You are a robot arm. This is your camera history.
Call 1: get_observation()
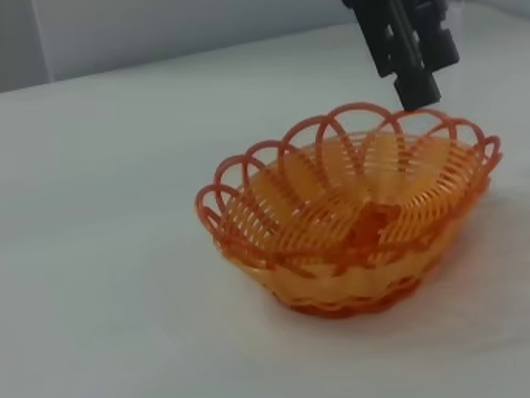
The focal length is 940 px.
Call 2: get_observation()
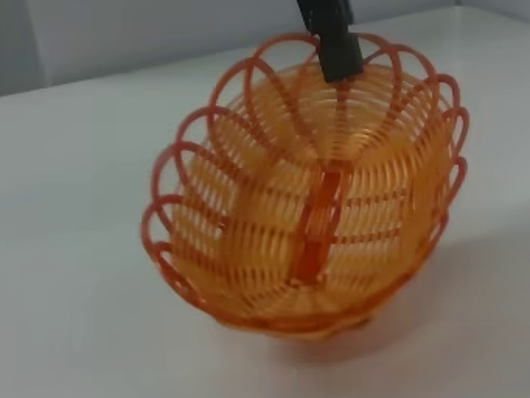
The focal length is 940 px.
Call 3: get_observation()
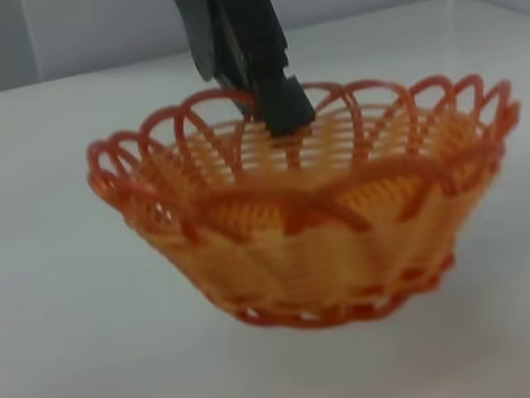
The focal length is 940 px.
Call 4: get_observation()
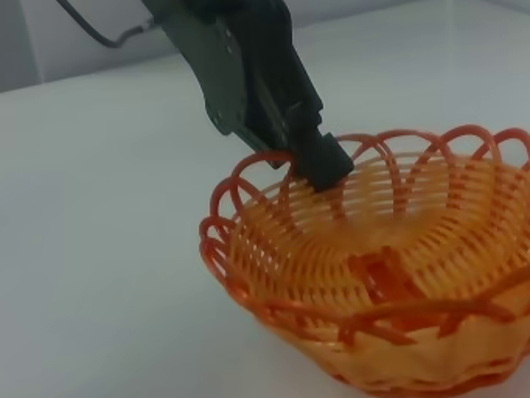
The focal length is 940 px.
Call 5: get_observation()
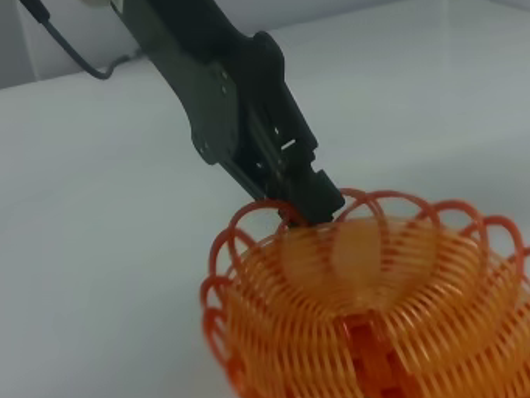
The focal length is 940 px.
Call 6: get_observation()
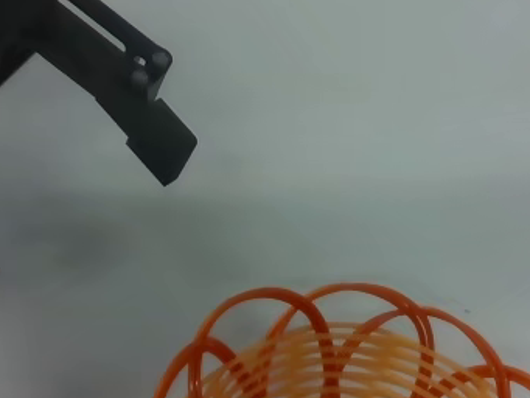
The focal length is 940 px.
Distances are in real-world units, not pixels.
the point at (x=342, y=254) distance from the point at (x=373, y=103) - 8.5 centimetres
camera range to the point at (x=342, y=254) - 33.8 centimetres
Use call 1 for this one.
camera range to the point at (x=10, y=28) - 104.8 centimetres
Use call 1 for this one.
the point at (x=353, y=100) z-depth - 68.0 centimetres
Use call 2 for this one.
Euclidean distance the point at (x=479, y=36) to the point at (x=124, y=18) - 29.9 centimetres
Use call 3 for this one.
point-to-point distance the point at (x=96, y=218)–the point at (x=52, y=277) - 6.9 centimetres
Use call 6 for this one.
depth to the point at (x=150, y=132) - 26.5 centimetres
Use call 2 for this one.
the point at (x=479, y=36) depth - 80.4 centimetres
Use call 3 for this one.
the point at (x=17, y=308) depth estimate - 45.1 centimetres
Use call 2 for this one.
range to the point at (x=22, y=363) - 41.0 centimetres
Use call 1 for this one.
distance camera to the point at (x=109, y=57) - 82.5 centimetres
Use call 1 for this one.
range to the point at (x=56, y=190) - 58.7 centimetres
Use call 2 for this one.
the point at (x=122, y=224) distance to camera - 53.6 centimetres
